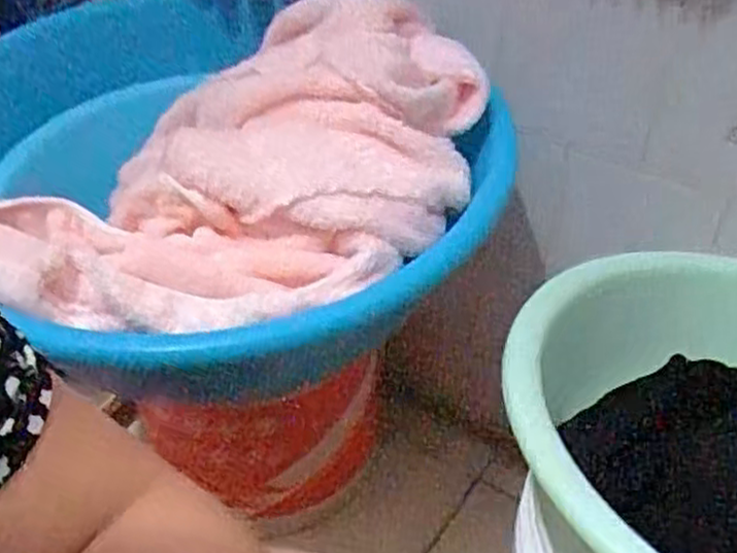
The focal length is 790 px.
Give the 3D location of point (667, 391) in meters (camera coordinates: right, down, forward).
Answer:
(0.212, 0.082, 0.550)

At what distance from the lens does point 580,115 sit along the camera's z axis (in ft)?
2.649

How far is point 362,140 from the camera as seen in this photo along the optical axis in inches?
22.13

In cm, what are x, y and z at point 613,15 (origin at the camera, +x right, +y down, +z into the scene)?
(17.4, -18.5, 55.7)

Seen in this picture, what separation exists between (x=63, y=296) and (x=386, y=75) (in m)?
0.265

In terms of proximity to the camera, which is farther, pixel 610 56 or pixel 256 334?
pixel 610 56

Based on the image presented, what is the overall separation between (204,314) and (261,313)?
3.7cm

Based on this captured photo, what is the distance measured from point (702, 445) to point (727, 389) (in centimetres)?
5.0

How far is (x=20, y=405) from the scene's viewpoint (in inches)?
11.62

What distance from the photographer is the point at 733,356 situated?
58.1 centimetres

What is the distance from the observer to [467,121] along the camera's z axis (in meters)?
0.607

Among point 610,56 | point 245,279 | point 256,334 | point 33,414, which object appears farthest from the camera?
point 610,56

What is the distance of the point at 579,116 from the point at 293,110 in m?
0.353

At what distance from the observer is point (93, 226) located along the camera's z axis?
1.902ft

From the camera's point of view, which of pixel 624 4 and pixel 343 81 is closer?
pixel 624 4

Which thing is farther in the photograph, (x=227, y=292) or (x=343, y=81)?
(x=343, y=81)

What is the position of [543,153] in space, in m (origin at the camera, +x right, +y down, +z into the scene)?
(0.203, -0.142, 0.912)

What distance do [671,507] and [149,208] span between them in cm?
43.6

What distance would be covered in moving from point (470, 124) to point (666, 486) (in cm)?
31.0

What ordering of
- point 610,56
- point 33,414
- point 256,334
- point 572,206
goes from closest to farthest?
point 33,414
point 256,334
point 610,56
point 572,206

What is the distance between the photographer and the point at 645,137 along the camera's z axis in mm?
773

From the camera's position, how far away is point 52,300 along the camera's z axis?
0.497m

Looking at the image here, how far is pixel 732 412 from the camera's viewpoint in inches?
21.22
